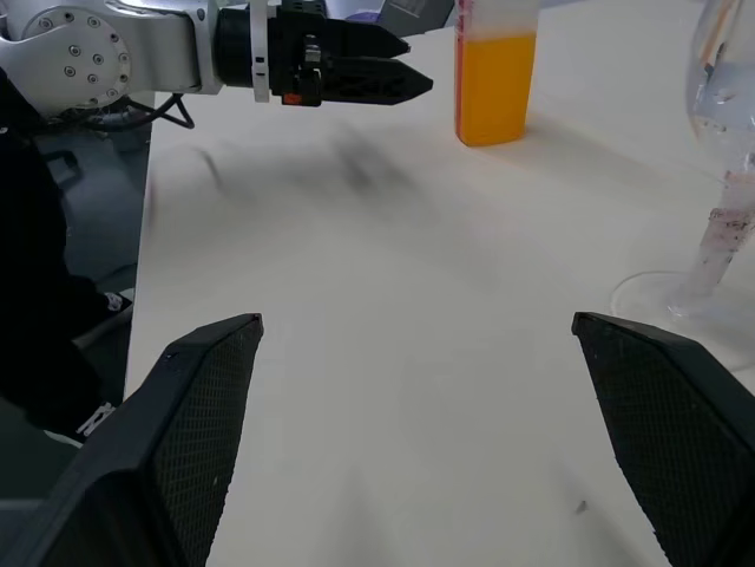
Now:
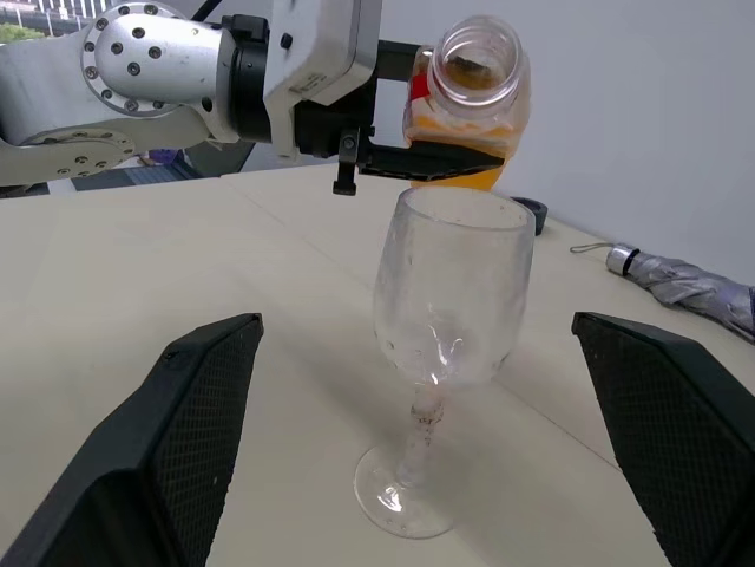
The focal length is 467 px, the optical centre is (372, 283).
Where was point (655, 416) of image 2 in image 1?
on the gripper
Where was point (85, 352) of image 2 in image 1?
[313, 182]
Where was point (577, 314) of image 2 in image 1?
on the gripper
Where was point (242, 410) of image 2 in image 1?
on the gripper
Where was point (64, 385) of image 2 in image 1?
[299, 207]
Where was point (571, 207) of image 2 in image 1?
out of view
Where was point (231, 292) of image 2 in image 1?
[447, 131]
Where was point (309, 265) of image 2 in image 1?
[531, 104]
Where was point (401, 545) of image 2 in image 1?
hidden
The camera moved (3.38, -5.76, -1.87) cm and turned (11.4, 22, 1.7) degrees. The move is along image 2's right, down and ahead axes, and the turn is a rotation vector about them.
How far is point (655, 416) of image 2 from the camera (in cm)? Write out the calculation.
In image 1: it moves with the camera, so can't triangulate
Depth by eye ≈ 7.5 cm
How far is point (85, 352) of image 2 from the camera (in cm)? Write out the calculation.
In image 1: (313, 182)
Lens distortion: small
Without the rotation = (313, 182) rotated by (-11.4, -22, -1.7) degrees = (113, 275)
Shift in y = 275 - 352 = -77 px
Pixels from centre = 275 - 283 = -8 px
Depth = (focal length · move down - pixels from centre · move ahead) / shift = (467 · (-5.76) - (-8) · (-1.87)) / (-77) = (-2689.92 - 14.96) / (-77) = -2704.88 / (-77) = 35.1 cm
